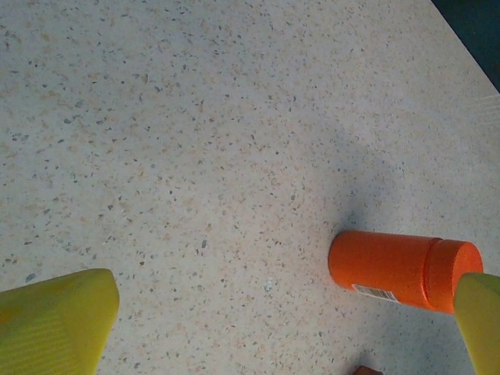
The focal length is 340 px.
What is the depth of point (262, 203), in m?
0.262
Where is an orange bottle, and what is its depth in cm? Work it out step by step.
Position in the image: (398, 268)
Edges: (400, 302), (409, 235)
Size in the image = √((409 − 400)² + (302 − 235)²) = 68 px
Physical size ≈ 5.0 cm
Distance = focal length × physical size / size in the image = 340 × 5.0 / 68 = 25.0 cm
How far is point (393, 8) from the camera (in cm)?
40.8
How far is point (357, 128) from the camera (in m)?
0.342
